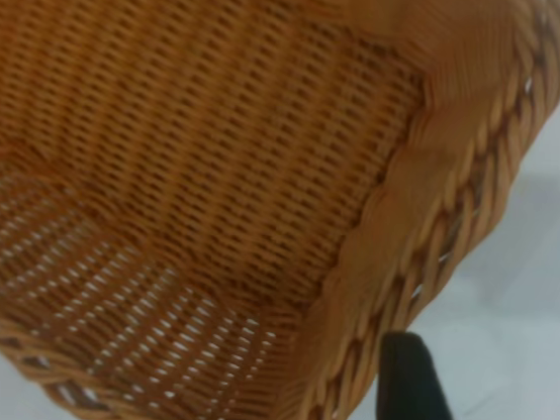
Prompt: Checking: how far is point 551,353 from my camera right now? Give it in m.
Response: approximately 0.258 meters

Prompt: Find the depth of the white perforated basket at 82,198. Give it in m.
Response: I can't find the white perforated basket in this picture.

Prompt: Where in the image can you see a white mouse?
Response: I can't find the white mouse in this picture.

